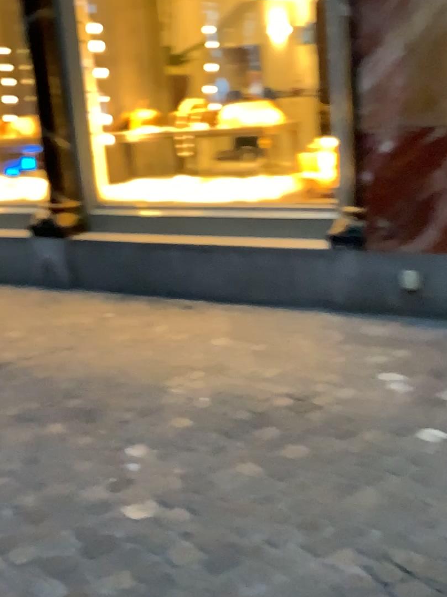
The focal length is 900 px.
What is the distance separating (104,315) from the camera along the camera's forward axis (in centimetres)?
478

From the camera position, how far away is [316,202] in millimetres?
4676

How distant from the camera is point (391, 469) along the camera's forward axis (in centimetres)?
277

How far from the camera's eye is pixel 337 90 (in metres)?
4.24

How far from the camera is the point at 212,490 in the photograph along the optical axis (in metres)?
2.76

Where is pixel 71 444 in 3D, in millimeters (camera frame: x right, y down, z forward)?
(-543, 521, 3213)

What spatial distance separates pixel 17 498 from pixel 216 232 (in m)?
2.35

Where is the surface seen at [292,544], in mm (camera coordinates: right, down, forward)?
(183, 658, 2416)

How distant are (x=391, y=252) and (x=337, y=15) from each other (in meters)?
1.13

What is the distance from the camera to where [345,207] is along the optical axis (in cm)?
437

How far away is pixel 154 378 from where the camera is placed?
3.78 metres

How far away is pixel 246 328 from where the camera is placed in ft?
14.3

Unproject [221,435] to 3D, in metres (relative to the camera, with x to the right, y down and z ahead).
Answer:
(-0.01, 0.48, 3.14)

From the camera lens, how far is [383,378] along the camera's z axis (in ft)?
11.6
